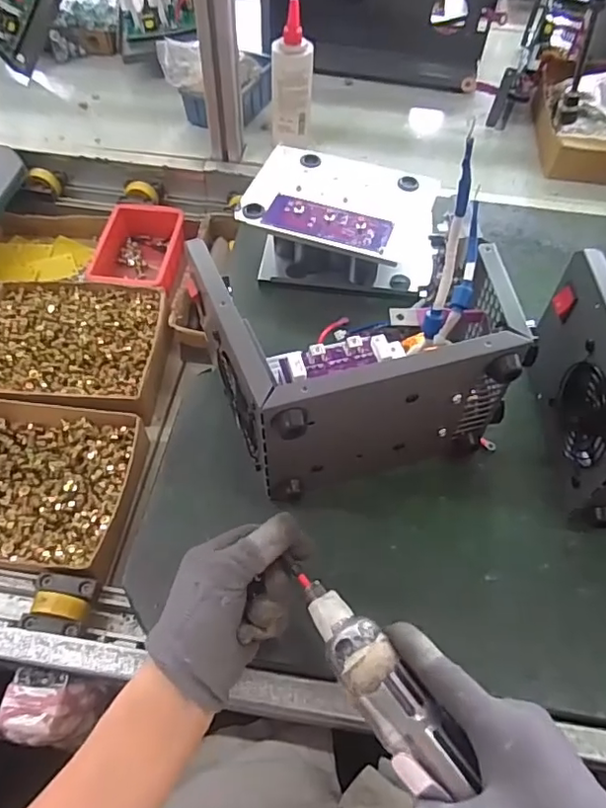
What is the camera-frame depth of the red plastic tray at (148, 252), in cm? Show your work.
Edge pixels: (90, 263), (183, 263)
Real size across the line of sight ≈ 12.6 cm
Size in the image = 183 − 90 = 93 px
Focal length ≈ 550 px
Distance from the camera = focal length × real size / size in the image = 550 × 12.6 / 93 = 74.5 cm
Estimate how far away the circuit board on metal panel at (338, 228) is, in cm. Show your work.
Edge pixels: (236, 208), (432, 231)
Real size across the line of sight ≈ 22.9 cm
Size in the image = √((432 − 236)² + (231 − 208)²) = 197 px
Distance from the camera = focal length × real size / size in the image = 550 × 22.9 / 197 = 63.9 cm
